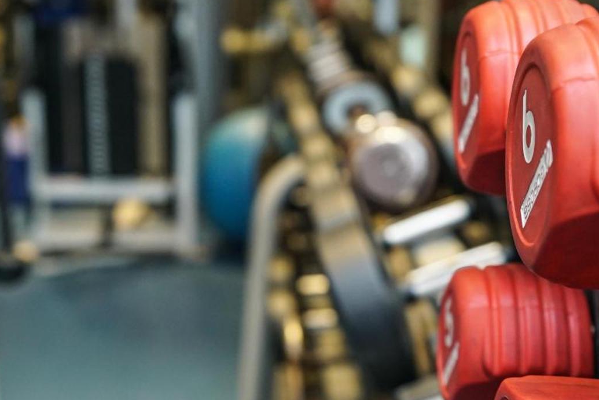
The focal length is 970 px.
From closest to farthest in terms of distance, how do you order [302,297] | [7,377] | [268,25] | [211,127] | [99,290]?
[302,297]
[7,377]
[99,290]
[211,127]
[268,25]

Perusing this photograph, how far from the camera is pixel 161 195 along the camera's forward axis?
5034 mm

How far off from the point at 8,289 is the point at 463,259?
3.17m

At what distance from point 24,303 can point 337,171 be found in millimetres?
2403

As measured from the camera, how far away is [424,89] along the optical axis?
2720mm

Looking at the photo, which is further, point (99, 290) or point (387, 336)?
point (99, 290)

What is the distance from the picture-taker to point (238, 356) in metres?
3.70

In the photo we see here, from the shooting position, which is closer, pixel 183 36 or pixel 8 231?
pixel 8 231

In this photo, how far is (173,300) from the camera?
433 centimetres

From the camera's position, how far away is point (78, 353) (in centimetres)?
367

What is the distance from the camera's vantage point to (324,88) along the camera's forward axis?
2844 mm

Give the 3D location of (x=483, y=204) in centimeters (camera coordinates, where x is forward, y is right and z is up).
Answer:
(199, 37, -1)

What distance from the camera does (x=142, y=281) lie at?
4.56 metres

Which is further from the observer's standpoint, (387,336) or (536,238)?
(387,336)

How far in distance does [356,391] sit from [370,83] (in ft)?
3.37

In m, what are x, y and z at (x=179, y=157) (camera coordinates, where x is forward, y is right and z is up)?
(4.88, -0.61, 0.21)

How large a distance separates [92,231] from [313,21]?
1.65 meters

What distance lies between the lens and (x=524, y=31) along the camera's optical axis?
71cm

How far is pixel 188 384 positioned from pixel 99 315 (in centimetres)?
83

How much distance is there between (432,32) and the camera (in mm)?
5546

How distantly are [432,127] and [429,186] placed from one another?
0.29 metres

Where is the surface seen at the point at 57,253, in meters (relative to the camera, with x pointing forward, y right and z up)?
(4.83, -1.23, -0.27)

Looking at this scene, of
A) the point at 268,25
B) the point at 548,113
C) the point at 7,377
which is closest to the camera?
the point at 548,113
